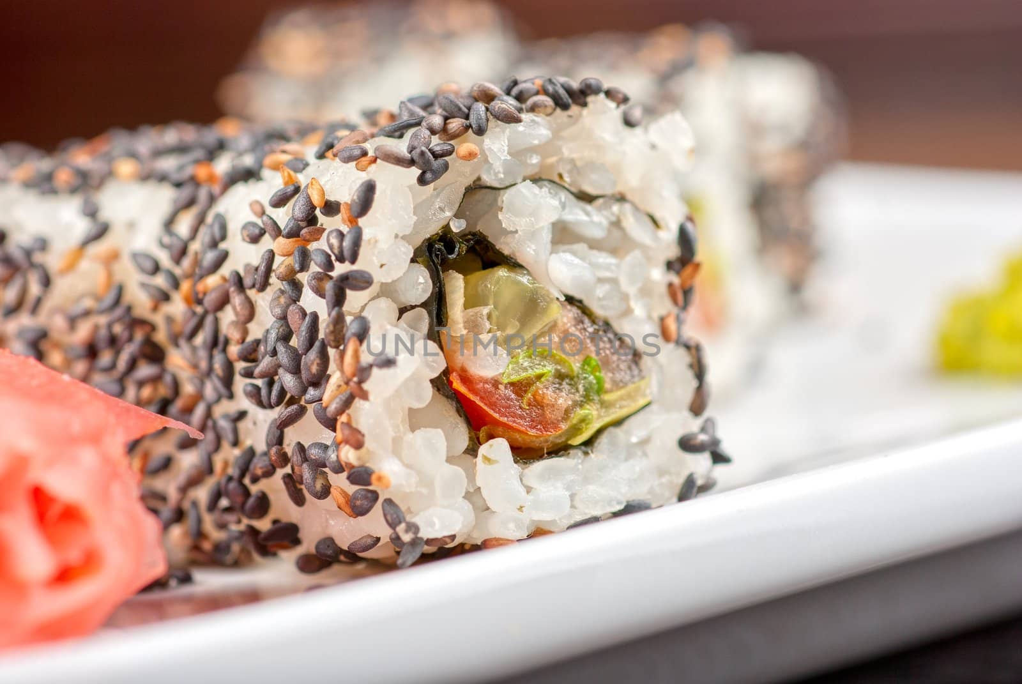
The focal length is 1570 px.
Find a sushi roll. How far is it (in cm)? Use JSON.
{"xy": [729, 163], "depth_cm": 19.9}
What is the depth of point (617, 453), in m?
0.135
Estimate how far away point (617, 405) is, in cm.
13.5
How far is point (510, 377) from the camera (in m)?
0.131
